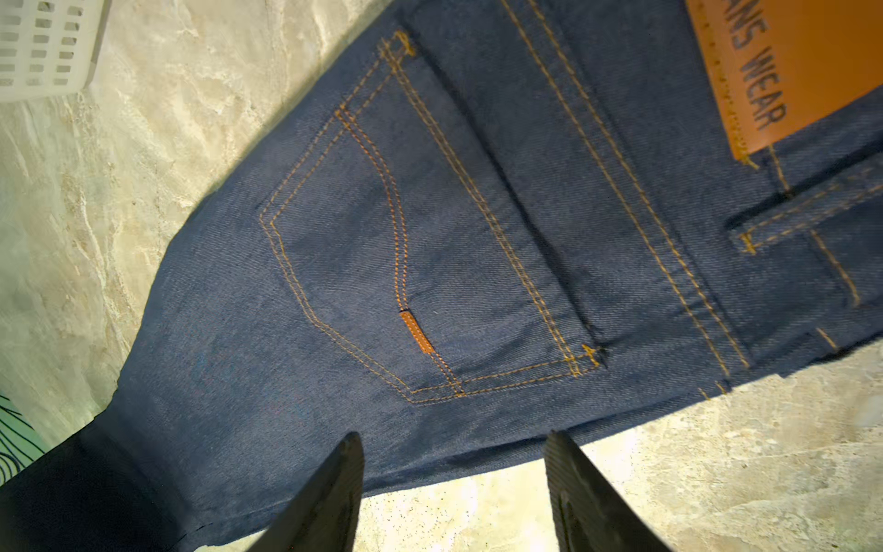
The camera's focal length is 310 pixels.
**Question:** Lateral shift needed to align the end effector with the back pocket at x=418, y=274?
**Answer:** I'd say 16 mm to the left.

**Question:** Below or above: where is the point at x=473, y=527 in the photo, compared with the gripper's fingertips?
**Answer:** In the photo, the point at x=473, y=527 is below the gripper's fingertips.

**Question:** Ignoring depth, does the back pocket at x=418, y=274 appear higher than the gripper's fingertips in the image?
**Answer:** Yes.

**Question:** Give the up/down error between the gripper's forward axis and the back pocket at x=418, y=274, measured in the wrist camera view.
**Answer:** Target offset 10 mm up.

